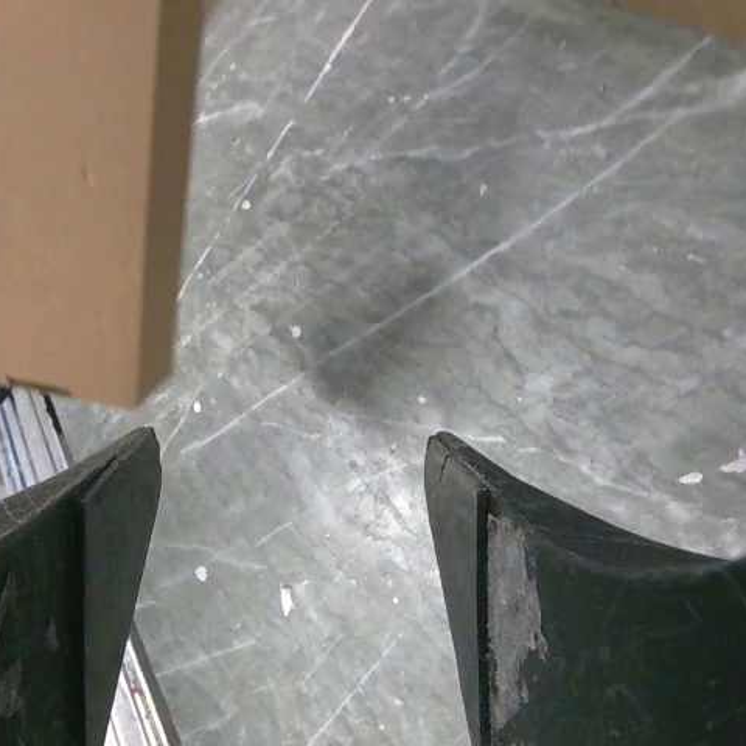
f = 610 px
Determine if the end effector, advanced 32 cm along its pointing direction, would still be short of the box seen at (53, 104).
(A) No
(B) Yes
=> A
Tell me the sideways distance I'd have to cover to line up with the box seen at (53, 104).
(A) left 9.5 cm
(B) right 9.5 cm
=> A
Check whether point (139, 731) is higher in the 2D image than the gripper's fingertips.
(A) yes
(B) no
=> B
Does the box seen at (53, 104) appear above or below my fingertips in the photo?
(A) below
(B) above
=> B
